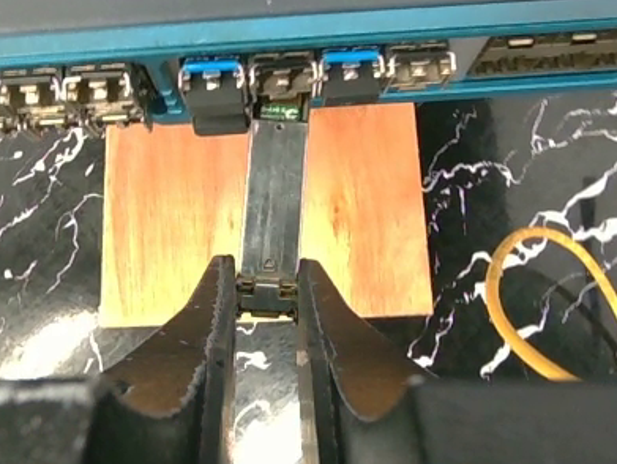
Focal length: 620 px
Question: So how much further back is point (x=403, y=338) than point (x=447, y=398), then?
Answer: ~382mm.

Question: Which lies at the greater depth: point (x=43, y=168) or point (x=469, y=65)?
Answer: Point (x=43, y=168).

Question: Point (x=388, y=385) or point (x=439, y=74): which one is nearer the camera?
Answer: Point (x=388, y=385).

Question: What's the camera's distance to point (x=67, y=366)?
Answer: ~426mm.

